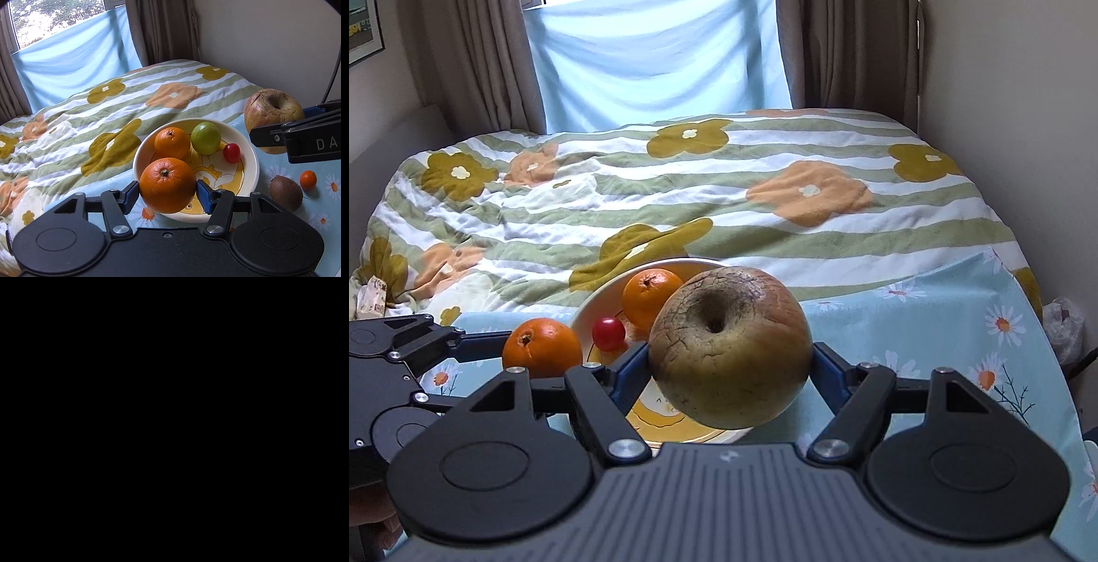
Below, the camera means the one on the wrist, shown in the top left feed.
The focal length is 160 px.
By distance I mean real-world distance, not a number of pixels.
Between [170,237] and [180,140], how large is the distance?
0.663 ft

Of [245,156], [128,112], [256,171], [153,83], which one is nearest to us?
[256,171]

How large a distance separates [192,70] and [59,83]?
114.8 cm

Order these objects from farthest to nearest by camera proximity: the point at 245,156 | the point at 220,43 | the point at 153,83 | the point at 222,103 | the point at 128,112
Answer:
the point at 220,43 > the point at 153,83 > the point at 128,112 > the point at 222,103 > the point at 245,156

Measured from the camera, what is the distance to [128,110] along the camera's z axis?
75.5cm

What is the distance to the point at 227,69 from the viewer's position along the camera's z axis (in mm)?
1085

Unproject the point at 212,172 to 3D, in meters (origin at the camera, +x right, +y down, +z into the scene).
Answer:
(0.074, 0.041, 0.253)

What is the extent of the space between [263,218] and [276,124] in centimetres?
8.1

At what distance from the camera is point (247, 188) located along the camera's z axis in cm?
20.2

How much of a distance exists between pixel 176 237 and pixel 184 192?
0.235 ft

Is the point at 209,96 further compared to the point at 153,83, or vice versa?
the point at 153,83

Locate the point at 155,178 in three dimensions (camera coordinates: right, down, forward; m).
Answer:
(-0.011, 0.026, 0.133)

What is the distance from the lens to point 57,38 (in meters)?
0.846

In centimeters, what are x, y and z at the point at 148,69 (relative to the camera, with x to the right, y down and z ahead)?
(-13.7, -56.3, 103.6)

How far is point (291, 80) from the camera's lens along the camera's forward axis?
25.17 inches

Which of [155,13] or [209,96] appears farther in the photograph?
[155,13]

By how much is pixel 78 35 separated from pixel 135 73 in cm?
67.9

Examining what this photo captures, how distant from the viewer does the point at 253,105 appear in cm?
13.6

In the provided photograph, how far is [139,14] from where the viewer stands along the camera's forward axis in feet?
3.045

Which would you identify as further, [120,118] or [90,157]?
[120,118]

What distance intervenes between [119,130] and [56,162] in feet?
1.098

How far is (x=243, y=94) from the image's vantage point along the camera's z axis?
2.229ft

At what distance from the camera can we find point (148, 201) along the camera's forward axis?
13.4 cm
